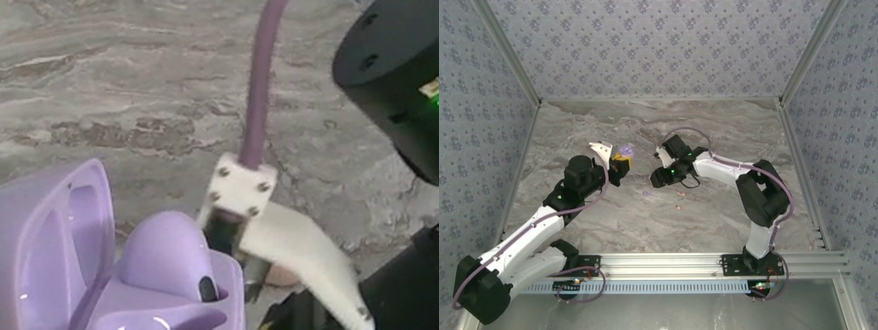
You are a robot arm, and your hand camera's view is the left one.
How far is point (125, 282) from where the picture was taken?
Answer: 0.089 m
Depth estimate for point (398, 12), please.
Answer: 0.197 m
Which sits in front relative to the camera, point (360, 211) or point (58, 320)?
Answer: point (58, 320)
Depth estimate for the seated earbud at (165, 255), please.
Answer: 0.088 m
